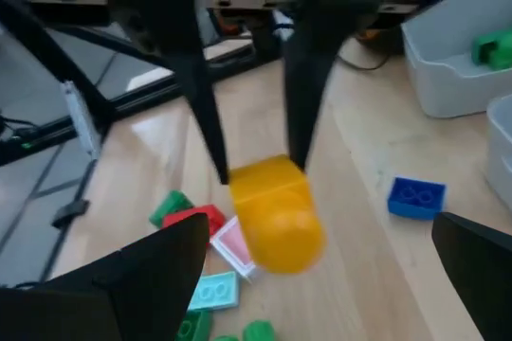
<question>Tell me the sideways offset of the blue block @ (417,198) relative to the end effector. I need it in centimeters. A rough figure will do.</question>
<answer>11 centimeters to the right, more or less.</answer>
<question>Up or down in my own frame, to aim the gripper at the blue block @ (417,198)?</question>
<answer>It's down.</answer>
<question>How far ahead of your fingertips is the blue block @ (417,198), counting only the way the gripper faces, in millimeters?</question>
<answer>164 millimeters more.</answer>
